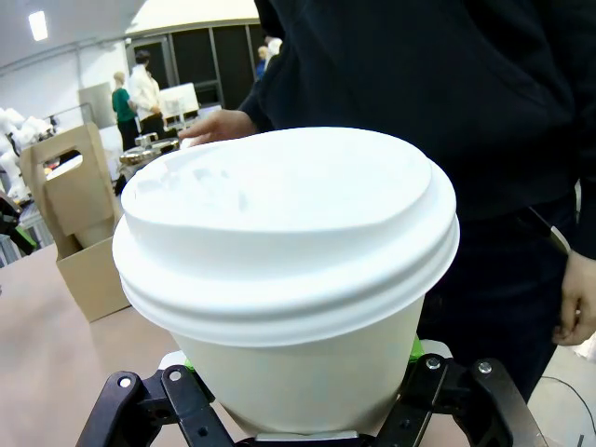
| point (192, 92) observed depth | 462 cm |
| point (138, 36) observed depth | 498 cm |
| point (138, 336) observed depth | 33 cm |
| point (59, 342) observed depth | 33 cm |
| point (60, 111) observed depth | 464 cm |
